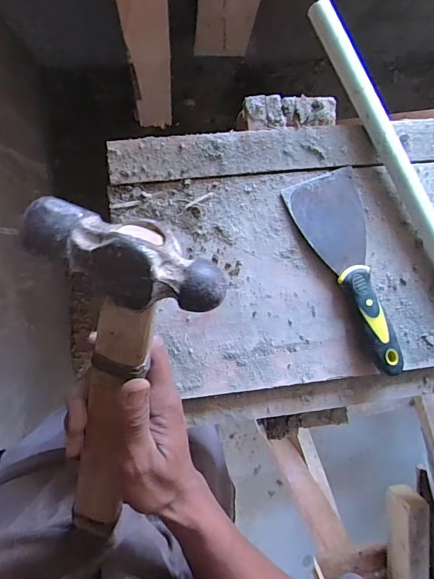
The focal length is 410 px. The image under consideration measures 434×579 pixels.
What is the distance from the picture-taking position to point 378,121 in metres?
0.369

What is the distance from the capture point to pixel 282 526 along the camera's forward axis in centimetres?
143.2

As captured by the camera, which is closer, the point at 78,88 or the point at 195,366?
the point at 195,366

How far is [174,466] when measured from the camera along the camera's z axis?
277mm

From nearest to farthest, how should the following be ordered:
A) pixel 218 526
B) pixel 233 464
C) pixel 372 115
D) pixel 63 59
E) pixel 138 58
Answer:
pixel 218 526 → pixel 372 115 → pixel 138 58 → pixel 63 59 → pixel 233 464

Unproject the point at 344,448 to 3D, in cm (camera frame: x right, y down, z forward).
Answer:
(42.5, 53.0, 135.1)

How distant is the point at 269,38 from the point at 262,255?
3.753 feet

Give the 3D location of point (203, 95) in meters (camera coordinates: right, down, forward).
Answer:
(-0.044, -0.659, 1.398)

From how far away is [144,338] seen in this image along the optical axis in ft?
0.780

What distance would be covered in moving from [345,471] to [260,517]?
38.5 cm

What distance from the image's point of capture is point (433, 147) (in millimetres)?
396

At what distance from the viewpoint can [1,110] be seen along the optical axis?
0.927m

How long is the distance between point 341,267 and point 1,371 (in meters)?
0.702

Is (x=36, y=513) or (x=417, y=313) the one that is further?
(x=36, y=513)

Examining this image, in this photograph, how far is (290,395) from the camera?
408 millimetres

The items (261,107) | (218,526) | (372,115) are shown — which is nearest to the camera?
(218,526)

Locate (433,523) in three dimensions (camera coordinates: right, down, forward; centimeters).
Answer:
(32.6, 35.2, 60.9)

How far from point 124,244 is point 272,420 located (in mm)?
333

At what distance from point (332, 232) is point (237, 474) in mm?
1337

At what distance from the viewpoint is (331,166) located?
38.9 centimetres

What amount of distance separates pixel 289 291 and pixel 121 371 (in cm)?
19.8

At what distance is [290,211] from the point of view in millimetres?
388

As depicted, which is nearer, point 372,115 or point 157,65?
point 372,115
